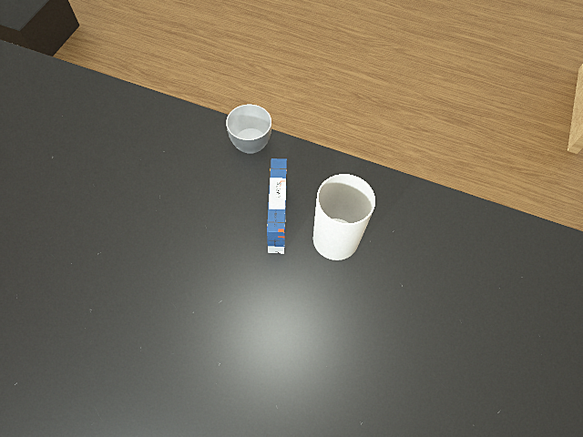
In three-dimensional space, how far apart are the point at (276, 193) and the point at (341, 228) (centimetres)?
13.1

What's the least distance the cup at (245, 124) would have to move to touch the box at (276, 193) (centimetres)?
6.4

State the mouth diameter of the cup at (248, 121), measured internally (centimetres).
7.8

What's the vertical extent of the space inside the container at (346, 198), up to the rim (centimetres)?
13.4

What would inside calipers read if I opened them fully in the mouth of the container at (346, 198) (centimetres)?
8.0

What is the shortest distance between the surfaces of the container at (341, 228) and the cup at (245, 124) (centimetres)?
17.4

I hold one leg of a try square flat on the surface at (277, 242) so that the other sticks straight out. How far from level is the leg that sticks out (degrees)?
0

